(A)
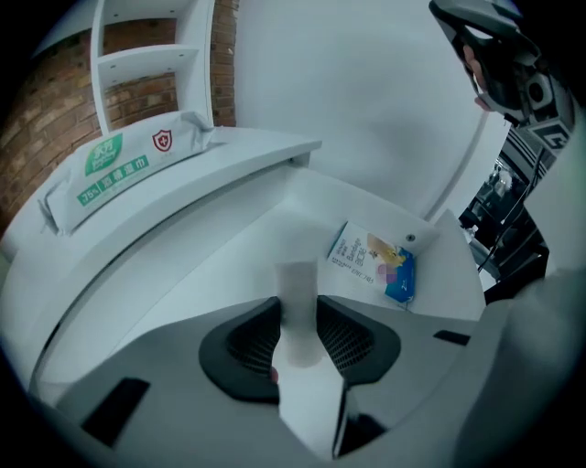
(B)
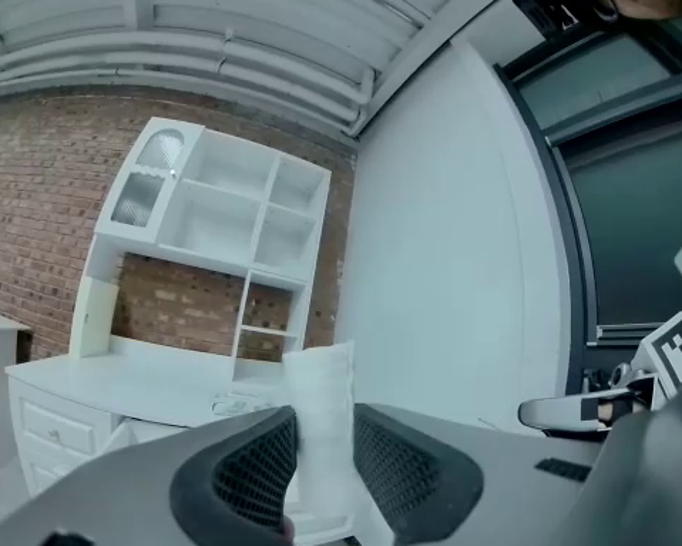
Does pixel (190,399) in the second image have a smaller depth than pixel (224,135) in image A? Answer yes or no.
no
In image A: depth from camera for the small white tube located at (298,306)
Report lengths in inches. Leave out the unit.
3.8
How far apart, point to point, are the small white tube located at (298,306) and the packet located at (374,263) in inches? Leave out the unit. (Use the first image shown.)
5.7
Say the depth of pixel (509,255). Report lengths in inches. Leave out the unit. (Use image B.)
21.4
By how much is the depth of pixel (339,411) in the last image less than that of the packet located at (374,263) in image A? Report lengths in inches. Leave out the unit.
3.5
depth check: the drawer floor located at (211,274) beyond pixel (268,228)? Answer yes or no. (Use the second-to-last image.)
no
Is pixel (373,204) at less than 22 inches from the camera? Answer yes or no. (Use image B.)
no
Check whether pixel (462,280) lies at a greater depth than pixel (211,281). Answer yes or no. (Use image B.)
no
